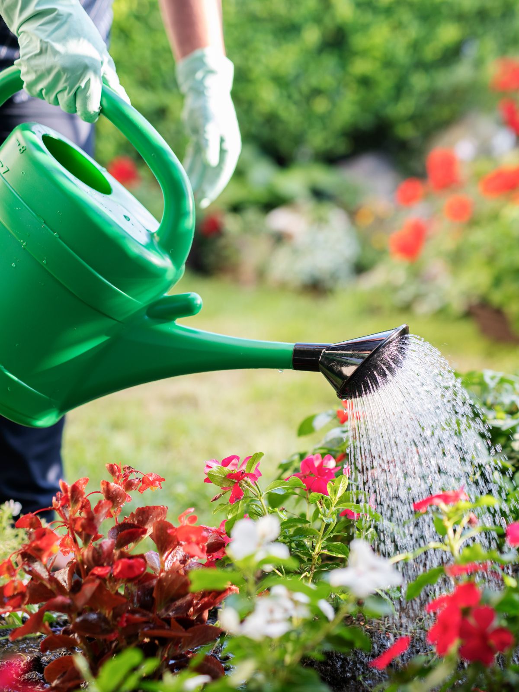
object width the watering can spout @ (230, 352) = 0.3ft
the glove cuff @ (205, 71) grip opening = 0.3ft
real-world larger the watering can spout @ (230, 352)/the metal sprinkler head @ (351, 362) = The watering can spout
